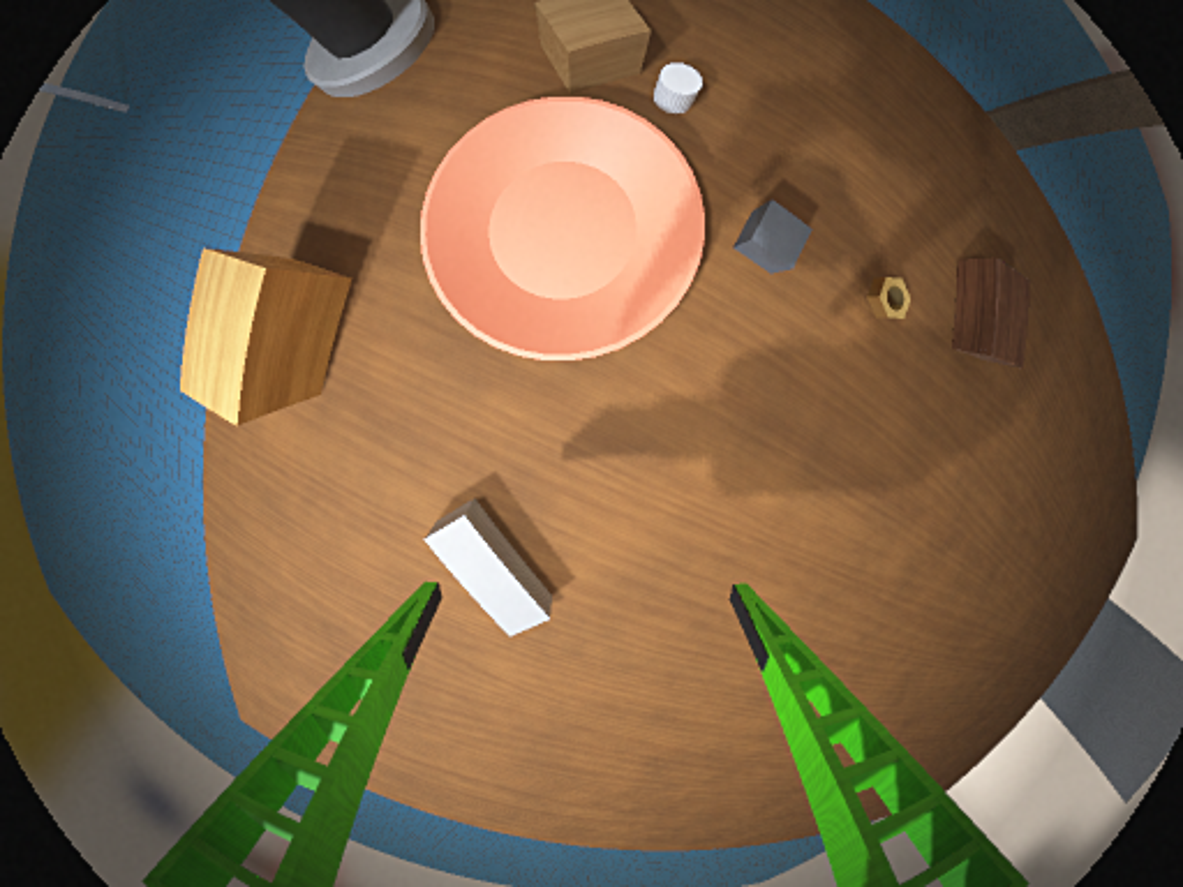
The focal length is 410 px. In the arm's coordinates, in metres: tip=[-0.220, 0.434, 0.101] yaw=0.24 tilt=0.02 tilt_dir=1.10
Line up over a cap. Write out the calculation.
Cap: pixel (678, 88)
Going straight down, the gripper lands at: (583, 469)
Gap right in the picture: about 0.048 m
Gap up in the picture: about 0.216 m
Picture right, in the arm's axes = (cos(yaw), sin(yaw)) = (cos(0.24), sin(0.24)) = (0.971, 0.238)
Picture up, in the arm's axes = (-sin(yaw), cos(yaw)) = (-0.238, 0.971)
Move = gap right * picture right + gap up * picture up = 0.048 * (0.971, 0.238) + 0.216 * (-0.238, 0.971) = (-0.005, 0.221) m
Target = tip + move = (-0.220, 0.434) + (-0.005, 0.221) = (-0.225, 0.655) m
Distance to move = sqrt((-0.005)^2 + 0.221^2) = 0.221 m
Lined up before moving (within 0.02 m)? 0.221 >= 0.02, so no
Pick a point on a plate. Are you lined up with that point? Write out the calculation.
Plate: pixel (562, 229)
Going straight down, the gripper lands at: (583, 469)
Gap right in the picture: about -0.012 m
Gap up in the picture: about 0.134 m
Picture right, in the arm's axes = (cos(yaw), sin(yaw)) = (cos(0.24), sin(0.24)) = (0.971, 0.238)
Picture up, in the arm's axes = (-sin(yaw), cos(yaw)) = (-0.238, 0.971)
Move = gap right * picture right + gap up * picture up = -0.012 * (0.971, 0.238) + 0.134 * (-0.238, 0.971) = (-0.044, 0.127) m
Target = tip + move = (-0.220, 0.434) + (-0.044, 0.127) = (-0.264, 0.561) m
Distance to move = sqrt((-0.044)^2 + 0.127^2) = 0.134 m
Lined up (within 0.02 m)? 0.134 >= 0.02, so no
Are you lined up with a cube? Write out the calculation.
Cube: pixel (772, 239)
Going straight down, the gripper lands at: (583, 469)
Gap right in the picture: about 0.094 m
Gap up in the picture: about 0.132 m
Picture right, in the arm's axes = (cos(yaw), sin(yaw)) = (cos(0.24), sin(0.24)) = (0.971, 0.238)
Picture up, in the arm's axes = (-sin(yaw), cos(yaw)) = (-0.238, 0.971)
Move = gap right * picture right + gap up * picture up = 0.094 * (0.971, 0.238) + 0.132 * (-0.238, 0.971) = (0.060, 0.151) m
Target = tip + move = (-0.220, 0.434) + (0.060, 0.151) = (-0.160, 0.585) m
Distance to move = sqrt(0.060^2 + 0.151^2) = 0.162 m
Lined up (within 0.02 m)? 0.162 >= 0.02, so no
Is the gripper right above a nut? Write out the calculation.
Nut: pixel (895, 294)
Going straight down, the gripper lands at: (583, 469)
Gap right in the picture: about 0.201 m
Gap up in the picture: about 0.120 m
Picture right, in the arm's axes = (cos(yaw), sin(yaw)) = (cos(0.24), sin(0.24)) = (0.971, 0.238)
Picture up, in the arm's axes = (-sin(yaw), cos(yaw)) = (-0.238, 0.971)
Move = gap right * picture right + gap up * picture up = 0.201 * (0.971, 0.238) + 0.120 * (-0.238, 0.971) = (0.167, 0.164) m
Target = tip + move = (-0.220, 0.434) + (0.167, 0.164) = (-0.053, 0.598) m
Distance to move = sqrt(0.167^2 + 0.164^2) = 0.234 m
Lined up (within 0.02 m)? 0.234 >= 0.02, so no
